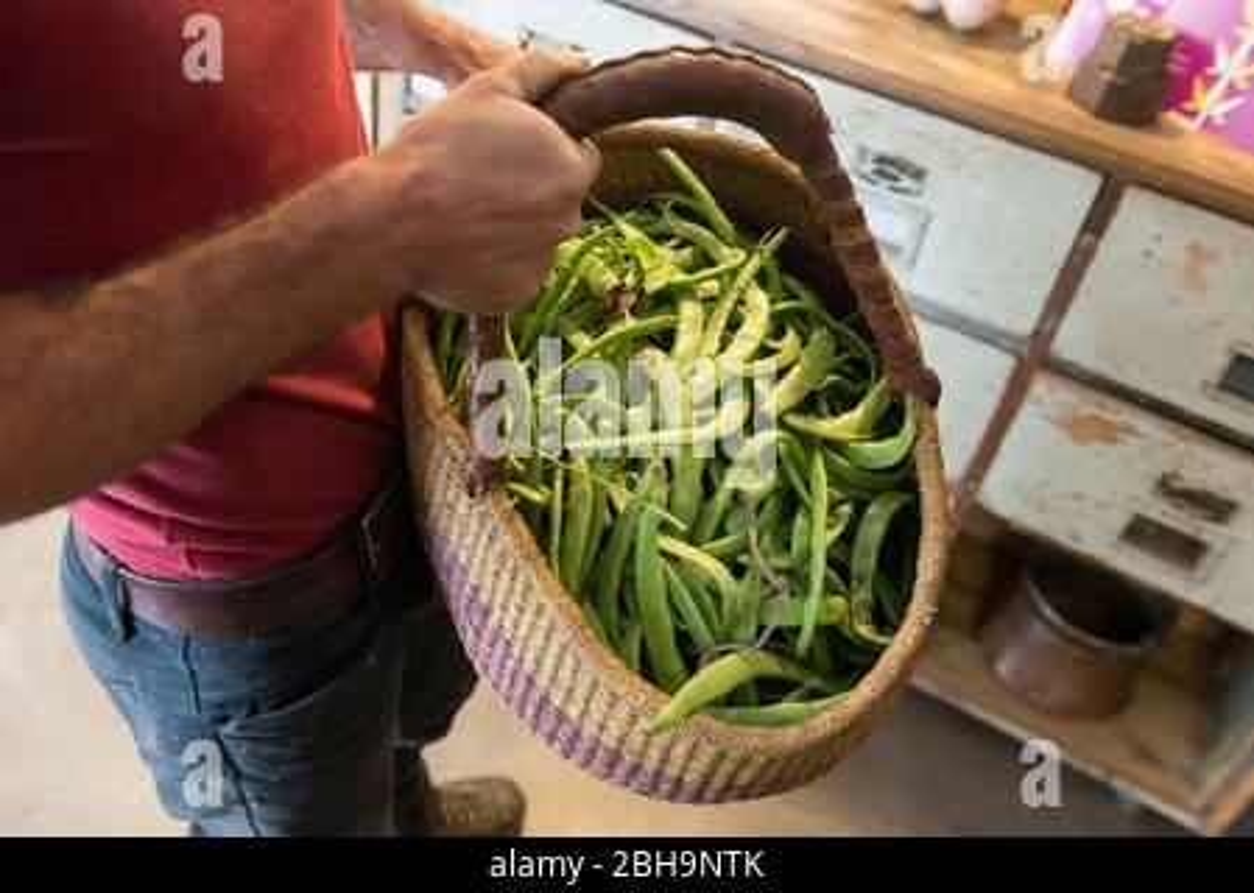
### How far off is the shoe near 478,807 from the woven basket near 509,553?
0.80 m

### Between the basket handle and the belt loop near 115,598, which is nearer the lens?
the basket handle

### What's the camera's distance to the woven basket?
1.06 m

### How far does the shoe lie from the point of view of this shot?
1.80 m

### From the camera, how far is the copper bowl?
1.87 m

